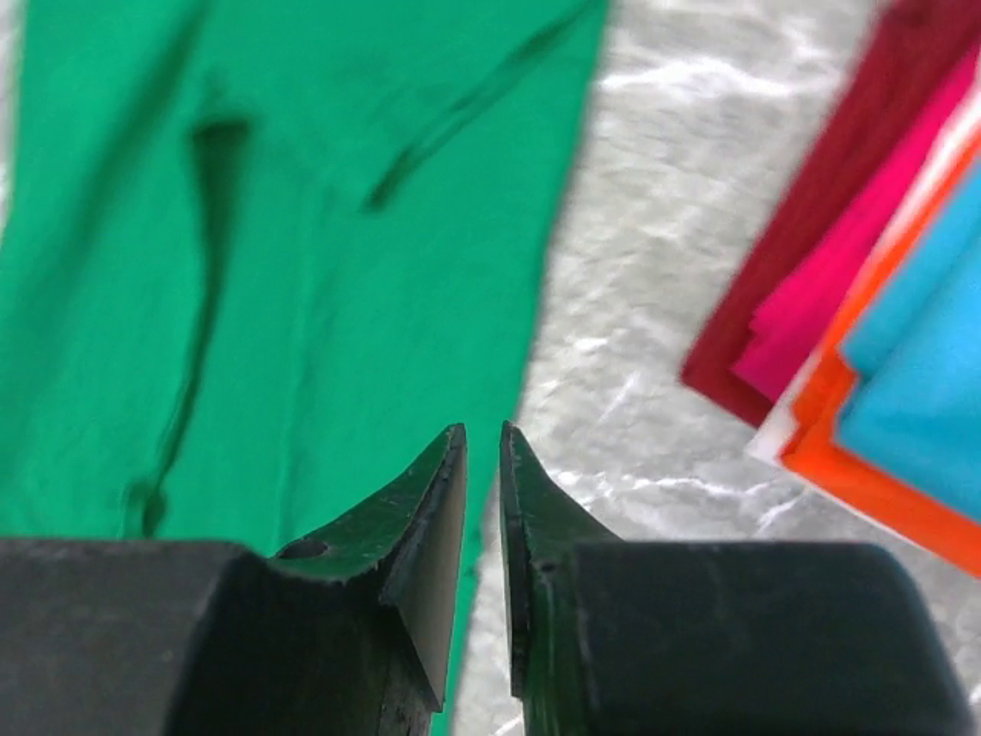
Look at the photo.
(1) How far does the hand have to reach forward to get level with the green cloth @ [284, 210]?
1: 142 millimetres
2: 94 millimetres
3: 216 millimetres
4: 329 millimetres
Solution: 1
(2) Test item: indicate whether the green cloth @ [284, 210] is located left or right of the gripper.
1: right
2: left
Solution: 2
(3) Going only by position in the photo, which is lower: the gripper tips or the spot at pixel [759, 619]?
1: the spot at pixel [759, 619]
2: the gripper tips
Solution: 1
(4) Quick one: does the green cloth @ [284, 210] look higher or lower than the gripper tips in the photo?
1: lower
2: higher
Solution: 2
